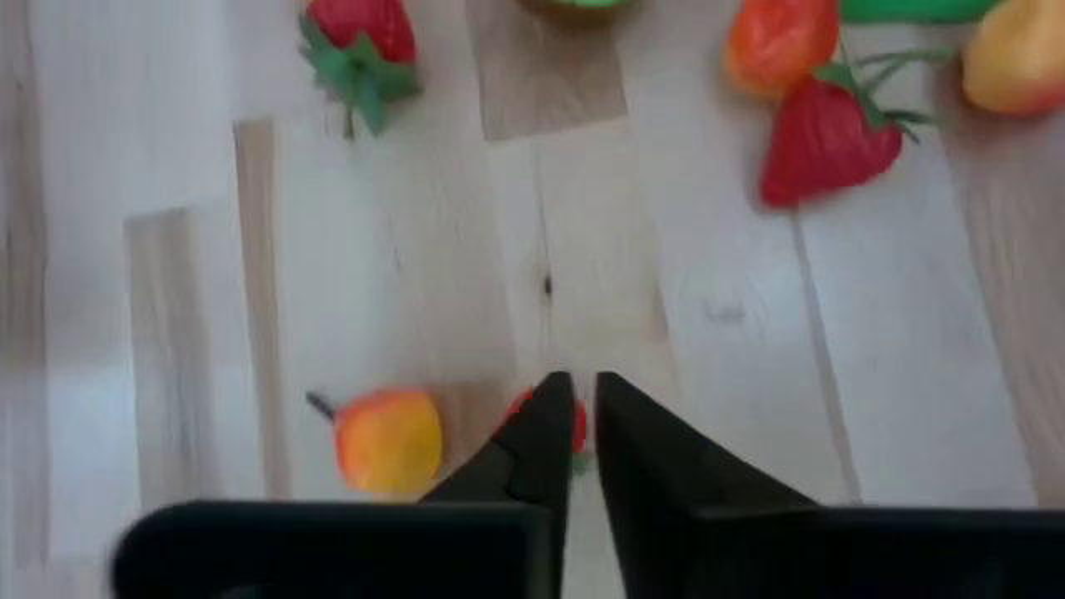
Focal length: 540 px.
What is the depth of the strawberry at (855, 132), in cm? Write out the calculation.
Actual span ≈ 3.2 cm
Edges: (830, 63), (872, 179)
Span in the image = √((872 - 830)² + (179 - 63)²) = 123 px
Depth = focal length · actual span / span in the image = 540 · 3.2 / 123 = 14.0 cm
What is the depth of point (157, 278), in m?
0.18
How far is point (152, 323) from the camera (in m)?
0.18
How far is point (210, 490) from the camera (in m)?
0.17
